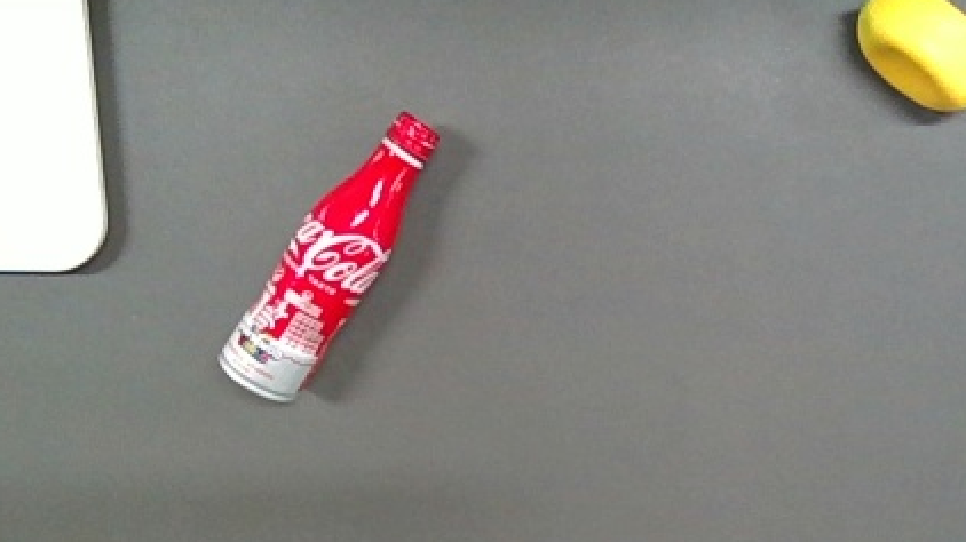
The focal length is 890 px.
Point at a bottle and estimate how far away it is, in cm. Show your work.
Location: (278, 346)
Edges: (250, 388), (423, 121)
Apparent size = √((423 − 250)² + (388 − 121)²) = 318 px
Physical size ≈ 18.6 cm
Distance = focal length × physical size / apparent size = 890 × 18.6 / 318 = 52.1 cm
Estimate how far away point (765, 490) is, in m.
0.57
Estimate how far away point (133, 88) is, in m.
0.54
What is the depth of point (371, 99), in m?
0.54
